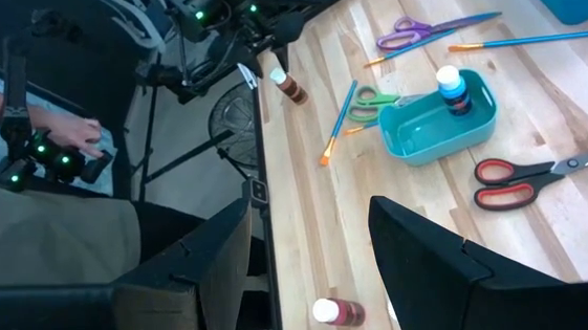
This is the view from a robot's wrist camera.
**What's the camera's distance to pixel x=469, y=216? Tell me briefly.**
Depth: 0.47 metres.

**I want to know how far pixel x=154, y=27 is from the camera. Tell me briefly.**
Roughly 2.18 metres from the viewpoint.

**How far away does pixel x=420, y=61 sit from the point where this was shot? Tell me briefly.**
0.61 metres from the camera.

